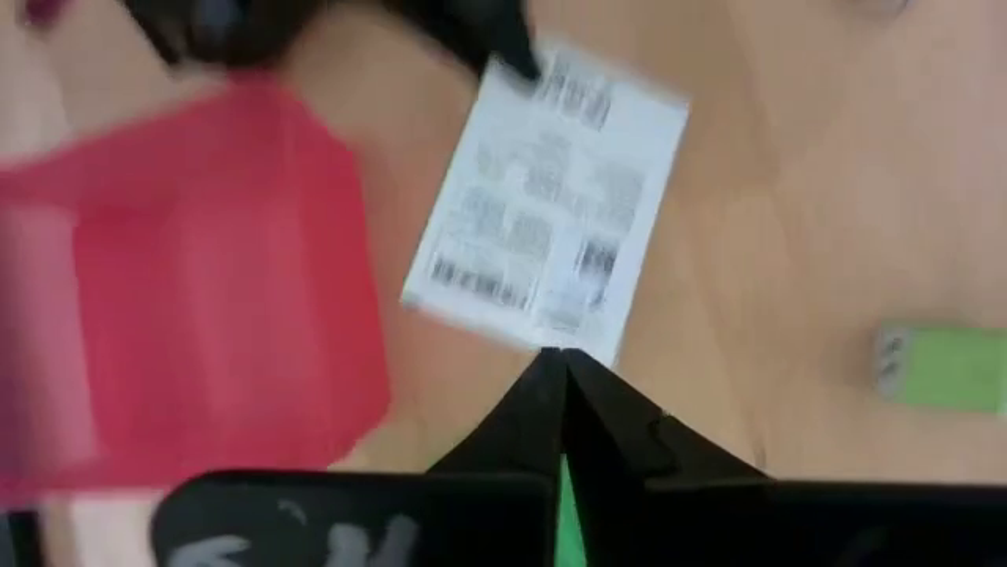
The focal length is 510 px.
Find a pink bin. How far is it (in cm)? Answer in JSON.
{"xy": [194, 359], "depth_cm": 32.4}
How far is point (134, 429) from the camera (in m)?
0.336
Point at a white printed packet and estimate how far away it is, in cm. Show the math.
Location: (532, 244)
Edges: (450, 164), (651, 229)
Span in pixels = sqrt((651 - 450)**2 + (229 - 164)**2) = 211 px
Actual span ~ 8.3 cm
Distance = focal length * actual span / span in pixels = 510 * 8.3 / 211 = 20.1 cm
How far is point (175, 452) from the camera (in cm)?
32.3
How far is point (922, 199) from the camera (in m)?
0.216
